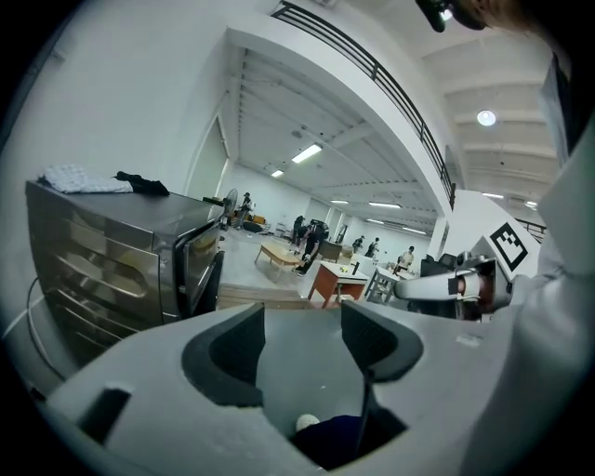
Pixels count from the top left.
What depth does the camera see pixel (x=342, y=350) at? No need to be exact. 3 feet.
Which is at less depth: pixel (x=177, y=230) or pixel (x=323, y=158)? Pixel (x=177, y=230).
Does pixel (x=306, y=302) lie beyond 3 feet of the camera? Yes.
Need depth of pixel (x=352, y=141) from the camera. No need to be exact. 7 feet.
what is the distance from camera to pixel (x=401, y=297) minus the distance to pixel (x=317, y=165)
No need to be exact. -12 feet.
